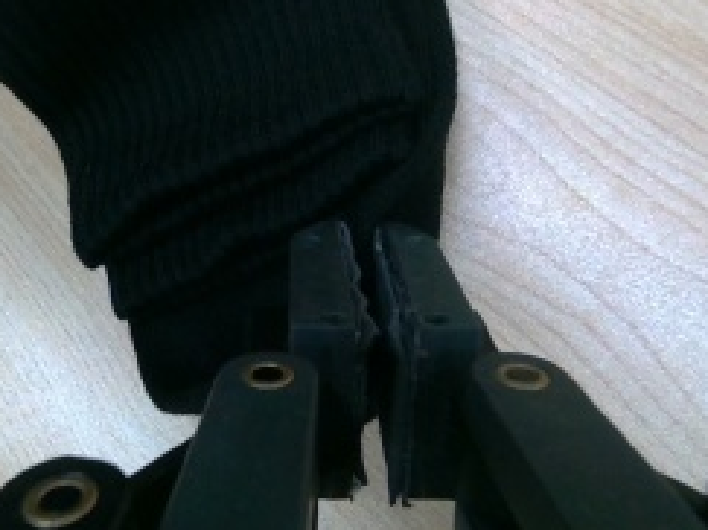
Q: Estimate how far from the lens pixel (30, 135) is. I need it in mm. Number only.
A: 151
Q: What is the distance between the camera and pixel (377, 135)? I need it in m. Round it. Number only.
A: 0.11
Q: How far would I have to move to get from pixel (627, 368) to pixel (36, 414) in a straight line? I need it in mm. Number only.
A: 126
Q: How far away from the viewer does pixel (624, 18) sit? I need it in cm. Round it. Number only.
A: 13
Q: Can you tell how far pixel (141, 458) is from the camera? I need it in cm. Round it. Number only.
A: 14
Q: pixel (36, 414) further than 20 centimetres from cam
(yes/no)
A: No
